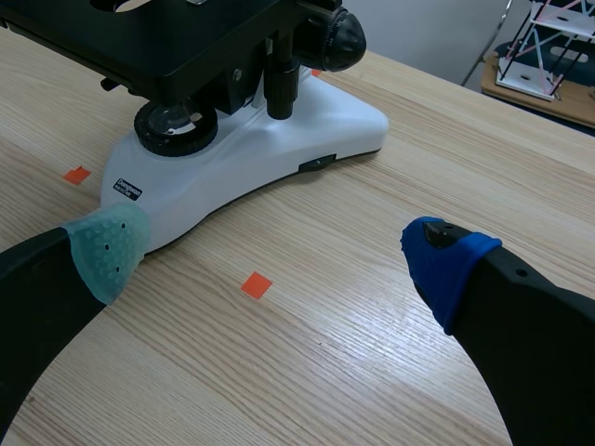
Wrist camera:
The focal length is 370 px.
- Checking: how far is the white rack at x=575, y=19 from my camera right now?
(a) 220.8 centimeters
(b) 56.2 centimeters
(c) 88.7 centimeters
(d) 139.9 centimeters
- (c) 88.7 centimeters
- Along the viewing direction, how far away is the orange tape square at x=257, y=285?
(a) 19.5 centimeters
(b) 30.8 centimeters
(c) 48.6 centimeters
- (b) 30.8 centimeters
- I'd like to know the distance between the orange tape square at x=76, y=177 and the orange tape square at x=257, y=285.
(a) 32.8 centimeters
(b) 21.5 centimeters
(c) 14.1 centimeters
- (b) 21.5 centimeters
